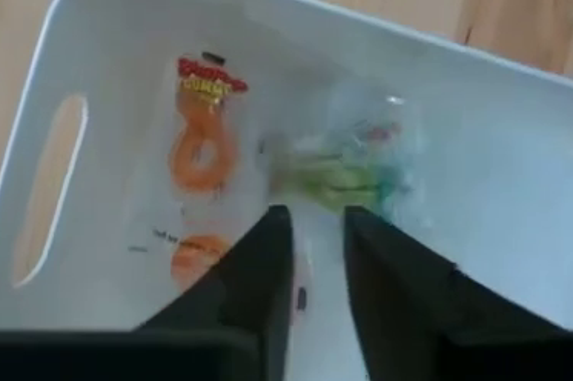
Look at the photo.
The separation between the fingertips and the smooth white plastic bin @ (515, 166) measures 114 mm.
